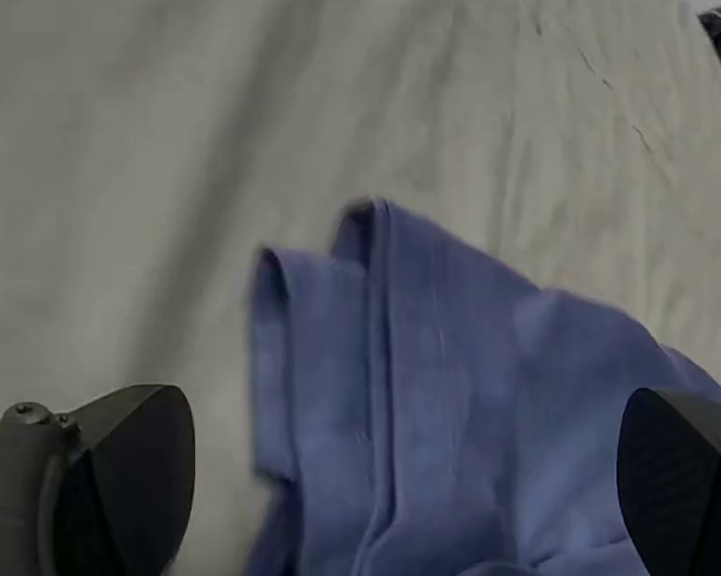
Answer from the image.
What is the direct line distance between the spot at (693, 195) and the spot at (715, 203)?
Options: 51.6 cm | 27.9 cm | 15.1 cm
15.1 cm
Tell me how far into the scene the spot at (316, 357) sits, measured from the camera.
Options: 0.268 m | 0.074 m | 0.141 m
0.141 m
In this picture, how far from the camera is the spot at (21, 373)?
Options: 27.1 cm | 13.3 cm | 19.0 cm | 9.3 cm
9.3 cm
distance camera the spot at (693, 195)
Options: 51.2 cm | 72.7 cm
51.2 cm
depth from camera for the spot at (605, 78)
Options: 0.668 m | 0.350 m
0.350 m
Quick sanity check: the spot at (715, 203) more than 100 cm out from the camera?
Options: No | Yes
No
